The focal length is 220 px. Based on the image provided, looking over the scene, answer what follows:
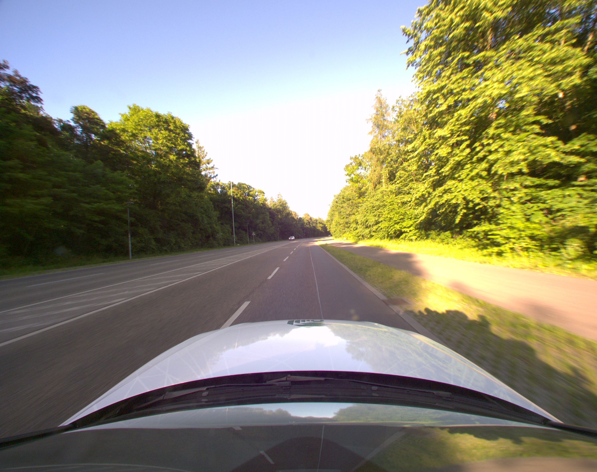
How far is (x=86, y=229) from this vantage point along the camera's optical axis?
19306mm

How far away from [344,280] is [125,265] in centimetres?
1467

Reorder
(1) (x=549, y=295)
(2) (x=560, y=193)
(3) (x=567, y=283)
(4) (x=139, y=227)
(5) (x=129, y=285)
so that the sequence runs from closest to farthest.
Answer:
(1) (x=549, y=295) < (3) (x=567, y=283) < (5) (x=129, y=285) < (2) (x=560, y=193) < (4) (x=139, y=227)

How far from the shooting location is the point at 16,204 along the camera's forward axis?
40.4ft

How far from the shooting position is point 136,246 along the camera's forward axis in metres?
22.6

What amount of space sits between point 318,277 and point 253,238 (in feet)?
189

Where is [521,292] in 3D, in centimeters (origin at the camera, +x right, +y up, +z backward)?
(512, -134, -523)

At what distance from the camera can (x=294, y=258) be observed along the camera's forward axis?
50.4 feet

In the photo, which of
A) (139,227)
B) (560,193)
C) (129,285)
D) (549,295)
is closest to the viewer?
(549,295)

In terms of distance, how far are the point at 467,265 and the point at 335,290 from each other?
677cm

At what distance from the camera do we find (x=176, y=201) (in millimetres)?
26425

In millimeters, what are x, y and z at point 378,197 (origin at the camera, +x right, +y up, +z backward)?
(8844, 4298, -26009)

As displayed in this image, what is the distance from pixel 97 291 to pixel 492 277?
1238 cm

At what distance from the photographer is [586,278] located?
6.00 m

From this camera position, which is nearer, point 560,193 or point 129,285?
point 129,285

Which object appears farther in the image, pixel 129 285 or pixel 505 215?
pixel 505 215

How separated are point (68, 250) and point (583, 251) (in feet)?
105

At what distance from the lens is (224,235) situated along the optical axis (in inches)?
1737

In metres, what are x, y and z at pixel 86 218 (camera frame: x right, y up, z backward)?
(-17.43, 1.26, -18.03)

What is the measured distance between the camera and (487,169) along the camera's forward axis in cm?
1281

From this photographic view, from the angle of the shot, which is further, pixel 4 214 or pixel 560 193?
pixel 4 214

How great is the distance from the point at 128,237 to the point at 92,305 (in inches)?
861

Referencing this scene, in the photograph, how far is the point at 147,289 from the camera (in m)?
7.04
